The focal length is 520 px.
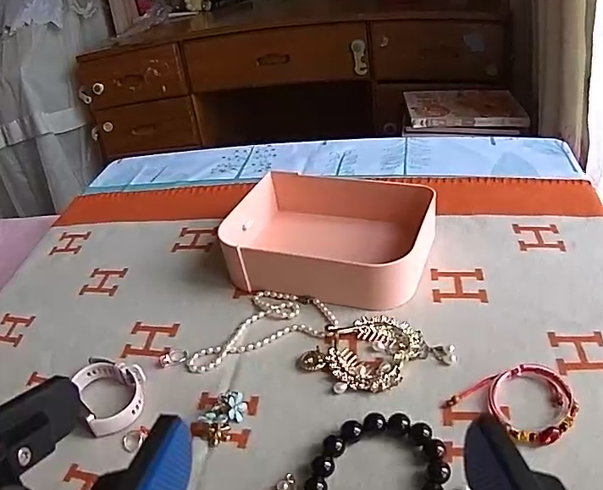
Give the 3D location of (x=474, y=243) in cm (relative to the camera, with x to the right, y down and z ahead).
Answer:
(15.9, -0.3, 45.8)

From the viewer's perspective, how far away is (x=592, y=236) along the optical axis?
0.440m

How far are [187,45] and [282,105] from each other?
39.9 centimetres

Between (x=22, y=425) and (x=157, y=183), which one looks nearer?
(x=22, y=425)

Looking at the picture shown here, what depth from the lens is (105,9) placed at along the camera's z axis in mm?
1510

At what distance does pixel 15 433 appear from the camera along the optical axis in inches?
4.43

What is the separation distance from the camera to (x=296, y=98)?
1.549m

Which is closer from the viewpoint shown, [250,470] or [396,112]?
[250,470]

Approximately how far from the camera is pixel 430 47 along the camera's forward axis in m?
1.151

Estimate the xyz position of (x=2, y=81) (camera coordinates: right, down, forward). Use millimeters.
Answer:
(-903, -506, 1322)

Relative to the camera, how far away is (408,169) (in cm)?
59.2

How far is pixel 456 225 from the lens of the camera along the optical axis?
1.591ft

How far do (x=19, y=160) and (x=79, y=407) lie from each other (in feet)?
5.213

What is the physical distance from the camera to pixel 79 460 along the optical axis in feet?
1.061

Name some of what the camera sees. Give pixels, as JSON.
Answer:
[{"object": "empty pink tray", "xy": [325, 258]}, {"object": "black bead bracelet", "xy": [380, 480]}]

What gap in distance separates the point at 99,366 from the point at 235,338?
112mm

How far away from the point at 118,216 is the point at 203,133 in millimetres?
867

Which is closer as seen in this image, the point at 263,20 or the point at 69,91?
the point at 263,20
